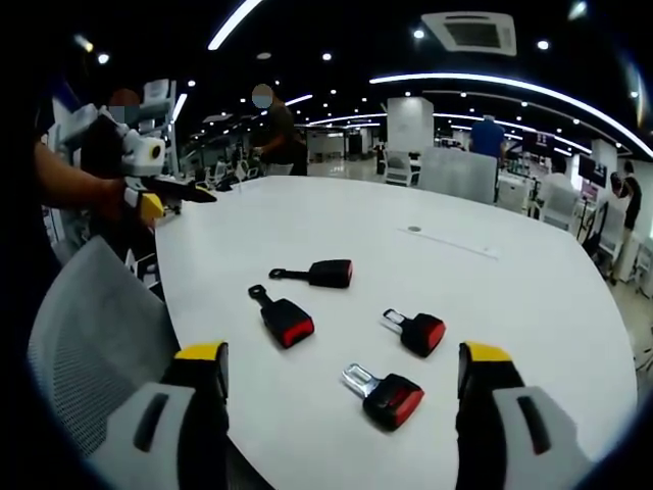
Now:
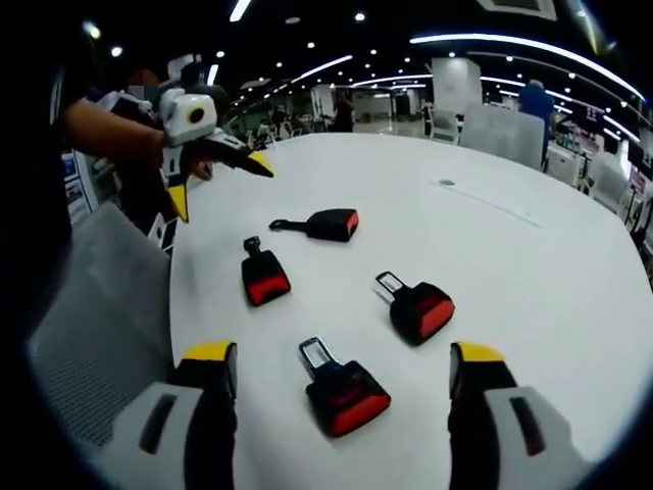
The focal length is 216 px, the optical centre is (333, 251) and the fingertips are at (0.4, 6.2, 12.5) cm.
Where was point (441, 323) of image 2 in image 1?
[438, 340]
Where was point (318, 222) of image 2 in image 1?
[320, 271]
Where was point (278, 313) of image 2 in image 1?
[308, 351]
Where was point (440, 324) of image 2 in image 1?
[437, 341]
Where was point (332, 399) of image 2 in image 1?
[387, 403]
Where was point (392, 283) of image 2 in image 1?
[395, 317]
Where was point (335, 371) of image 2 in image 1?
[379, 384]
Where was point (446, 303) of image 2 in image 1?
[440, 326]
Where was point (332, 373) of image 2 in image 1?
[377, 385]
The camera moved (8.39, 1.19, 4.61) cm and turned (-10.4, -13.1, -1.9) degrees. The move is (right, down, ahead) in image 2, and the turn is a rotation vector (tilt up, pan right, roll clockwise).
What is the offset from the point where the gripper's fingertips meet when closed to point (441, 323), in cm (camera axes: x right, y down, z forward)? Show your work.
Match in image 1: (438, 340)
Lens distortion: too large to triangulate
Depth by eye ≈ 16.4 cm
Right of the camera ≈ 9.3 cm
Down from the camera ≈ 6.3 cm
From the fingertips = (right, down, depth) − fingertips = (9.3, 6.3, 16.4) − (0.4, 6.2, 12.5) = (8.9, 0.1, 3.9) cm
Would closing now pinch that exact spot? no
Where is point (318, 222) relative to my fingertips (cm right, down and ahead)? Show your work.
Match in image 1: (320, 271)
Lens distortion: small
Without the rotation = (320, 271) rotated by (10.4, 13.1, 1.9) degrees = (370, 232)
Disparity in x = 370 − 318 = 52 px
Pixels from centre = 370 − 333 = 37 px
Depth = (focal length × move right − pixels from centre × move ahead) / disparity = (216 × 8.39 − 37 × 4.61) / 52 = (1812.24 − 170.57) / 52 = 1641.67 / 52 = 31.6 cm
Right of the camera = (x − centre x) × depth / focal length = (318 − 333) × 31.6 / 216 = -2.2 cm
Down from the camera = (y − centre y) × depth / focal length = (222 − 251) × 31.6 / 216 = -4.2 cm
From the fingertips = (right, down, depth) − fingertips = (-2.2, -4.2, 31.6) − (0.4, 6.2, 12.5) = (-2.6, -10.4, 19.1) cm
Would closing now pinch that exact spot? no
